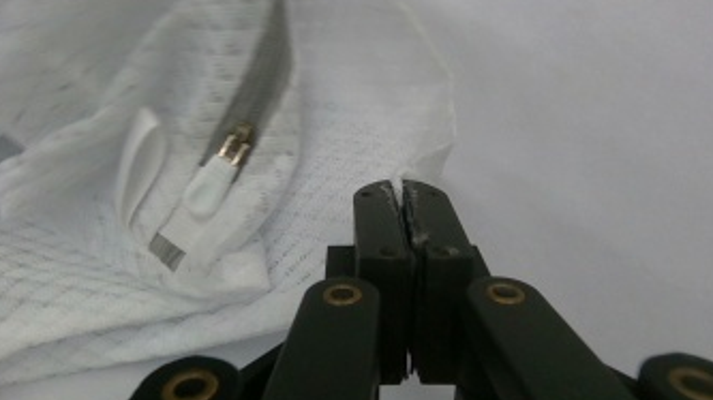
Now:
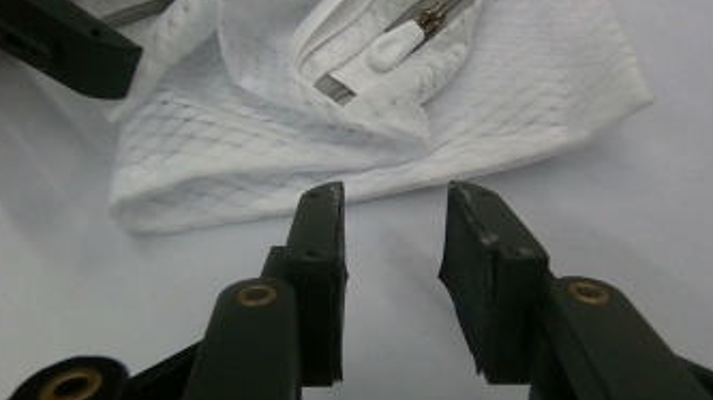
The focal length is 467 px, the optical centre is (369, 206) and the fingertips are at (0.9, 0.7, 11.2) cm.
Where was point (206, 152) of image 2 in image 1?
[38, 318]
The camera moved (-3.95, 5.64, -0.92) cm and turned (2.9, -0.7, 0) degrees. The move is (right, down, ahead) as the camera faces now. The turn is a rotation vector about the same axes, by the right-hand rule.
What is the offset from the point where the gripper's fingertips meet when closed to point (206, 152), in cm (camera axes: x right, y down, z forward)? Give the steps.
Match in image 1: (38, 318)
Lens distortion: small
Without the rotation = (38, 318) rotated by (-2.9, 0.7, 0) degrees = (42, 342)
Parallax in y = 342 - 152 = 190 px
Pixels from centre = 342 - 206 = 136 px
Depth = (focal length * move down - pixels from centre * move ahead) / parallax = (467 * 5.64 - 136 * (-0.92)) / 190 = (2633.88 - (-125.12)) / 190 = 2759 / 190 = 14.5 cm
Right of the camera = (x - centre x) * depth / focal length = (206 - 369) * 14.5 / 467 = -5.1 cm
Down from the camera = (y - centre y) * depth / focal length = (152 - 206) * 14.5 / 467 = -1.7 cm
Offset = (right, down, depth) - fingertips = (-5.1, -1.7, 14.5) - (0.9, 0.7, 11.2) = (-6.0, -2.4, 3.3) cm
Between the fingers? no
